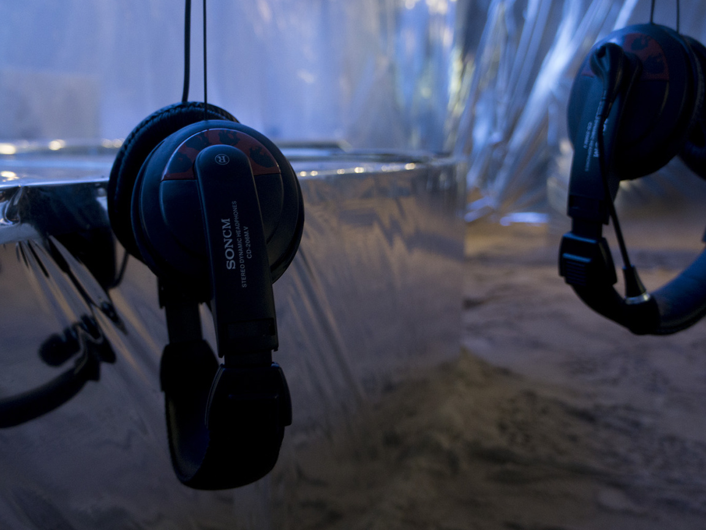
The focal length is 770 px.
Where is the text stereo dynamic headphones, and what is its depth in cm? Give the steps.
Location: (218, 263)
Endpoints: (191, 102), (233, 486)
Span in the image = sqrt((233 - 191)^2 + (486 - 102)^2) = 386 px
True span: about 20.0 cm
Depth = focal length * true span / span in the image = 770 * 20.0 / 386 = 39.9 cm
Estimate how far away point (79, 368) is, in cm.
54.0
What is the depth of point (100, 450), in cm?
55.5
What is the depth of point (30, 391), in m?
0.51
